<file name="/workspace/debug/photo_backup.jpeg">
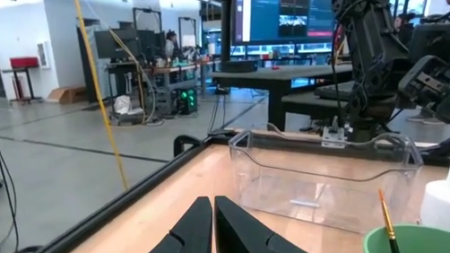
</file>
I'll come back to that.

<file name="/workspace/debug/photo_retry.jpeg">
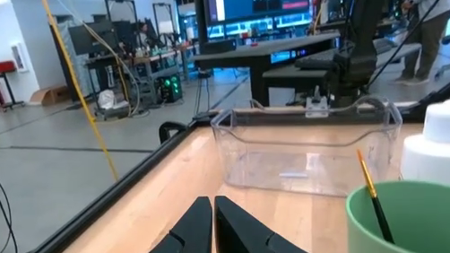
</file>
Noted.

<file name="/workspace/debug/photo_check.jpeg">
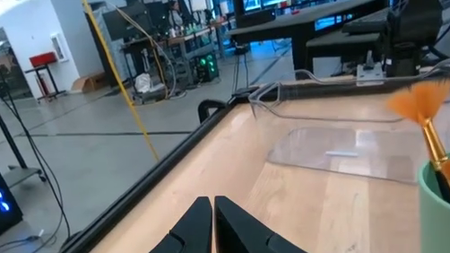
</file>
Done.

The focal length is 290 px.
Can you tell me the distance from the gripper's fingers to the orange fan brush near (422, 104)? 15.4 centimeters
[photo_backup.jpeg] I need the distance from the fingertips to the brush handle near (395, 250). 16.3 centimeters
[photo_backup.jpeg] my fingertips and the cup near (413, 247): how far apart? 18.7 centimeters
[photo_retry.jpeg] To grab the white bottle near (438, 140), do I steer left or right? Right
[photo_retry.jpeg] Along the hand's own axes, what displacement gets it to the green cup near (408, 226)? Right: 15.0 centimeters, down: 6.2 centimeters and forward: 7.9 centimeters
